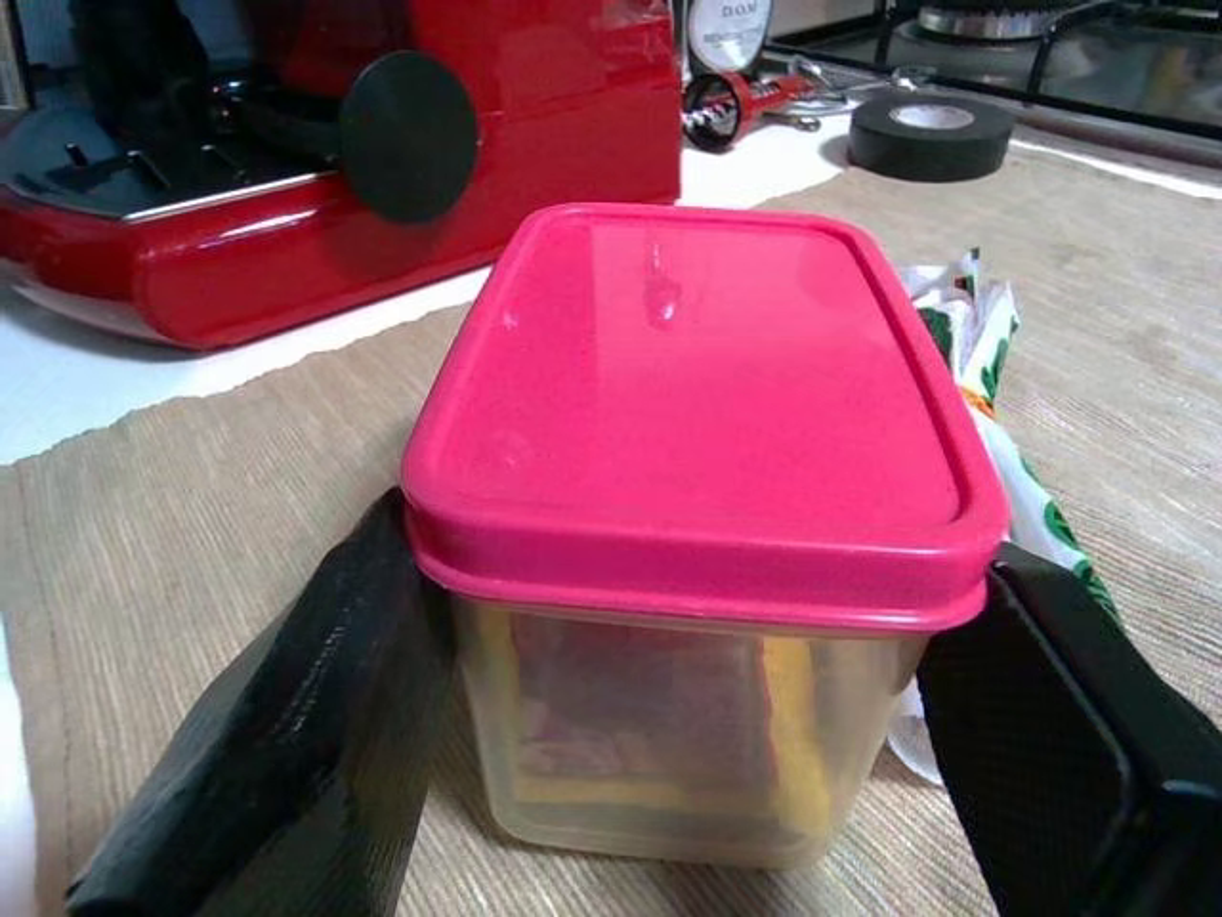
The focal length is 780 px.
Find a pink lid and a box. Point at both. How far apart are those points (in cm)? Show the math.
Pink lid: pixel (694, 411), depth ≈ 9.0 cm
Box: pixel (707, 501), depth ≈ 7.5 cm
Gap in the image plane ≈ 0.9 cm
Depth gap = 9.0 - 7.5 = 1.5 cm
Distance = √(gap in the image plane² + depth gap²) = √(0.9² + 1.5²) = 1.7 cm
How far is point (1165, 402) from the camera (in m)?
0.20
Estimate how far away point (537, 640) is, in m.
0.08
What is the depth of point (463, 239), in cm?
27.3
